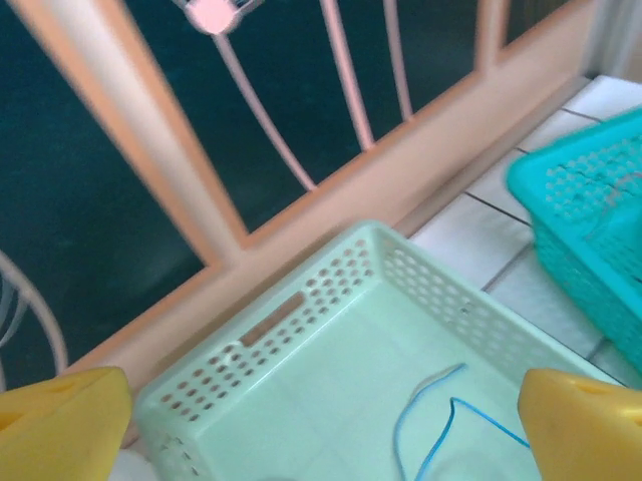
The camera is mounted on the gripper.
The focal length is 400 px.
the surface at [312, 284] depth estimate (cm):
35.3
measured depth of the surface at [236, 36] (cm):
25.0
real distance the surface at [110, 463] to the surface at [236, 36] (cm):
24.2
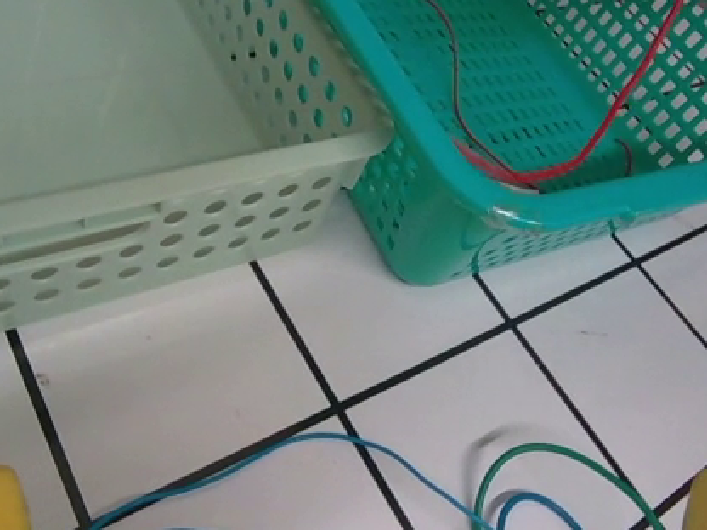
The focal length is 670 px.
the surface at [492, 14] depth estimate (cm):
46.5
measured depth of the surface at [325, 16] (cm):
26.6
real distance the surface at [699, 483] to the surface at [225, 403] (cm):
19.1
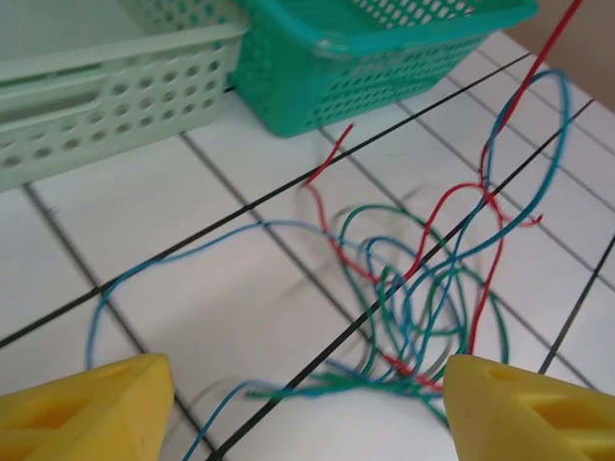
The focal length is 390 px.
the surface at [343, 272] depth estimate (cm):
24.8
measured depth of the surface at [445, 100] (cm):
40.2
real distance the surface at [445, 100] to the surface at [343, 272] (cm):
25.2
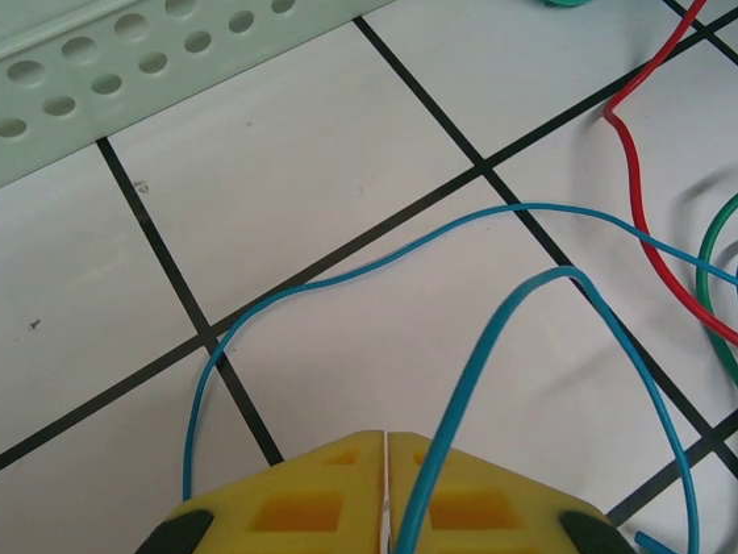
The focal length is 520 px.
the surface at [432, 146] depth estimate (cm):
16.9
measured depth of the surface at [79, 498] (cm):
13.8
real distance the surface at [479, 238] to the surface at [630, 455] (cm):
7.2
